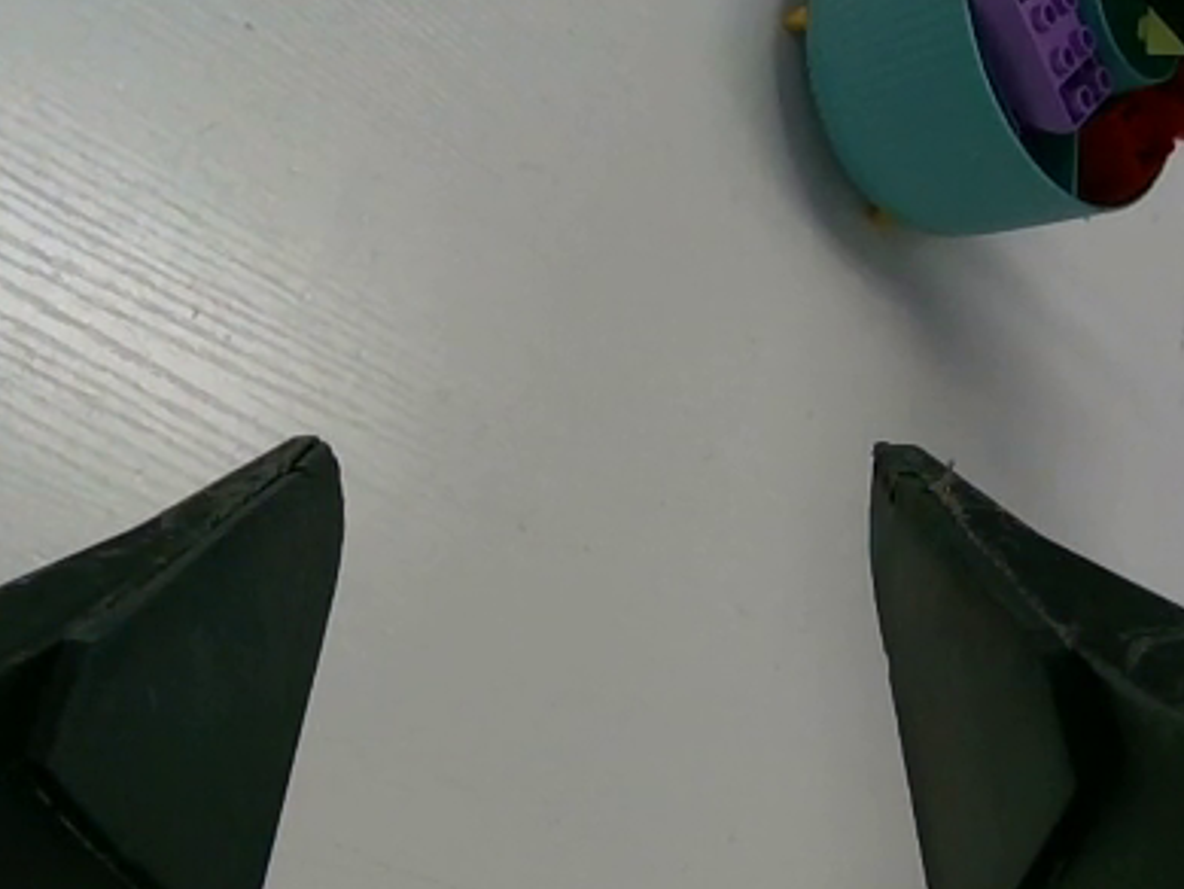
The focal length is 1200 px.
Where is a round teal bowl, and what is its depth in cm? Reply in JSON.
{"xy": [926, 141], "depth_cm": 44.1}
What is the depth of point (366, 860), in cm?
34.2
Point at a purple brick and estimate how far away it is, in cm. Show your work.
Position in the image: (1036, 41)
Opposite edges: (988, 63), (1083, 22)
Span in pixels = √((1083 − 988)² + (63 − 22)²) = 103 px
Actual span ≈ 3.7 cm
Distance = focal length × actual span ÷ span in pixels = 1200 × 3.7 ÷ 103 = 43.1 cm
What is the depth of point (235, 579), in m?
0.112
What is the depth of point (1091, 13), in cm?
41.8
